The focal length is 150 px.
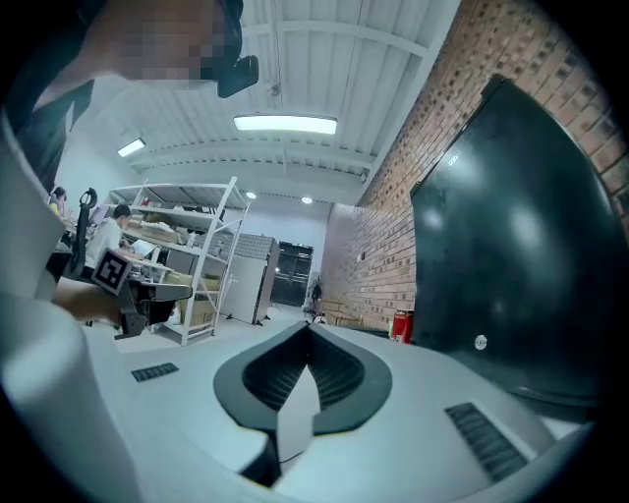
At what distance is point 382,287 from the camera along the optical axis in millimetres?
1194

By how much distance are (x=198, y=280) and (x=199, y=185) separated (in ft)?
4.13

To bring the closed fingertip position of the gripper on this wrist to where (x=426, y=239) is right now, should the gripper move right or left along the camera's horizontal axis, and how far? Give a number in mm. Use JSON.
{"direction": "right", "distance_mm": 296}

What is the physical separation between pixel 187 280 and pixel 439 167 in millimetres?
1932

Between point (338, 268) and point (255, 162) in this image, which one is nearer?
point (255, 162)

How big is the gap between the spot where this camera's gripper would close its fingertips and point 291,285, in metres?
5.85

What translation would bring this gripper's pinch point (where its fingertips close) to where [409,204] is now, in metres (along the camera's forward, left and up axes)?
(0.875, -0.752, 0.386)

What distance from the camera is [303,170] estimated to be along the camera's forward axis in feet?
7.87

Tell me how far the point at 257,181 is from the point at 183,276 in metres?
1.99

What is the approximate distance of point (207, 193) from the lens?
5.858 ft

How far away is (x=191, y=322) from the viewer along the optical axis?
1.23 meters

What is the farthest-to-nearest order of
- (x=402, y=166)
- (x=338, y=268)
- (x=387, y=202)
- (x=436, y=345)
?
1. (x=338, y=268)
2. (x=387, y=202)
3. (x=402, y=166)
4. (x=436, y=345)

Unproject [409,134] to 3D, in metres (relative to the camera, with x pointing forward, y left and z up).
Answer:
(0.973, -0.868, 1.014)

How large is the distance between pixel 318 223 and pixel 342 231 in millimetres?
2228

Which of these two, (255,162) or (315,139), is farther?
(255,162)

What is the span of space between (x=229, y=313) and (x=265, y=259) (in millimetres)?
1344

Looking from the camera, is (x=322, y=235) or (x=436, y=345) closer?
(x=436, y=345)

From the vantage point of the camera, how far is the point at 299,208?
5.55 metres

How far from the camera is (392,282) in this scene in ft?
3.47

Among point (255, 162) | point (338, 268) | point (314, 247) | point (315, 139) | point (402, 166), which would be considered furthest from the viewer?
point (314, 247)

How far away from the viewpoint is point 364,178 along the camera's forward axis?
213.9 centimetres

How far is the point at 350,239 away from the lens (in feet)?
8.48

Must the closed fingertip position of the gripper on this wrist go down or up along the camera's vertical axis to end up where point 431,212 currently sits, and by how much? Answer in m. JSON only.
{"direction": "up", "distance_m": 0.142}

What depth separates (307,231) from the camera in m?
5.45

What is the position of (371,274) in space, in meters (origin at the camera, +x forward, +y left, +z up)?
(1.490, -0.632, -0.274)

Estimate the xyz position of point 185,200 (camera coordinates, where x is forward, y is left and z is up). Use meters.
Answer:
(2.107, 2.238, 0.852)

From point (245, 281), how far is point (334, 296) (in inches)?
72.19
